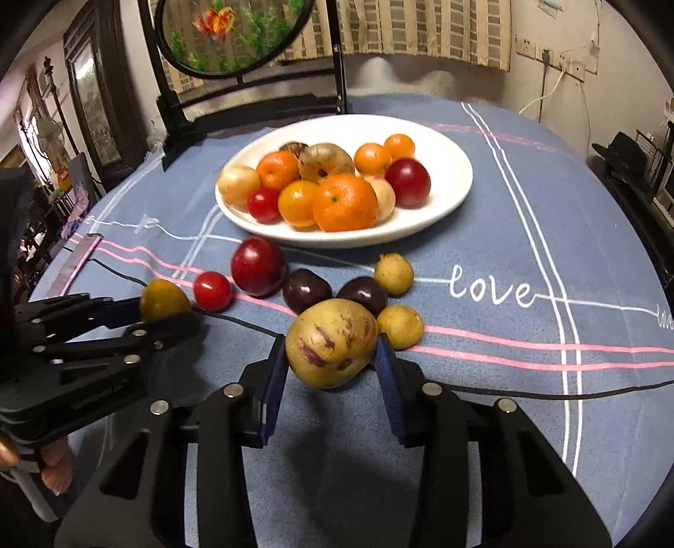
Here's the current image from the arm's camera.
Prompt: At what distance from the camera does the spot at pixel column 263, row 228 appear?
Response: 17.1 centimetres

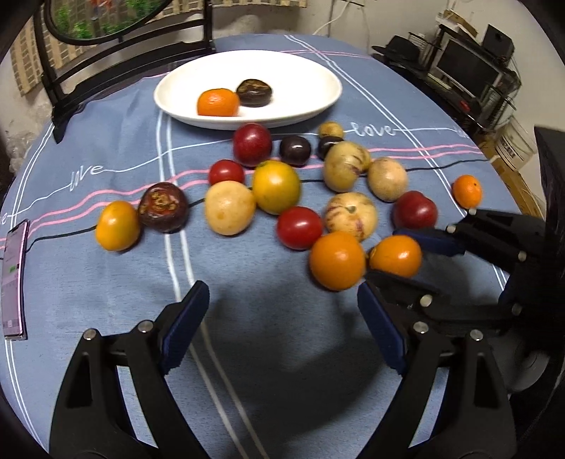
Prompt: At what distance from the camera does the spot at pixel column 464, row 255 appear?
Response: 16.9 centimetres

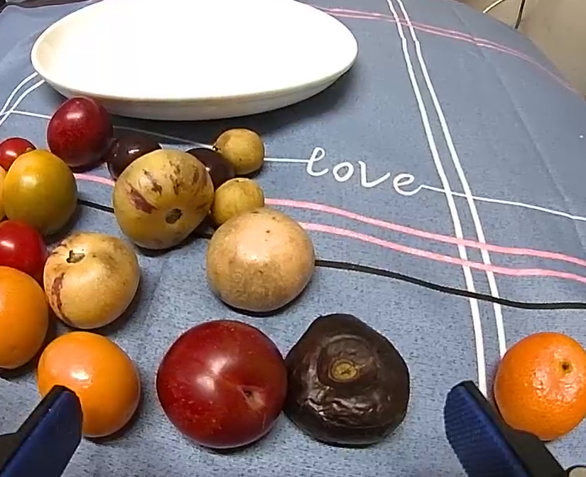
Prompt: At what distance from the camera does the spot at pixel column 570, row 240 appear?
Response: 22.5 centimetres

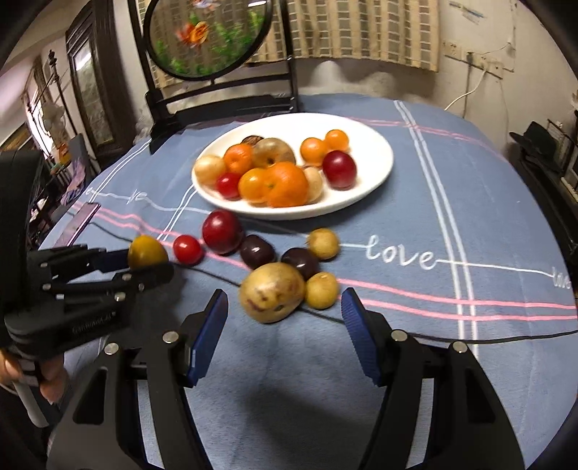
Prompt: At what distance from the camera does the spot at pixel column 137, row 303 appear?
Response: 17.8 centimetres

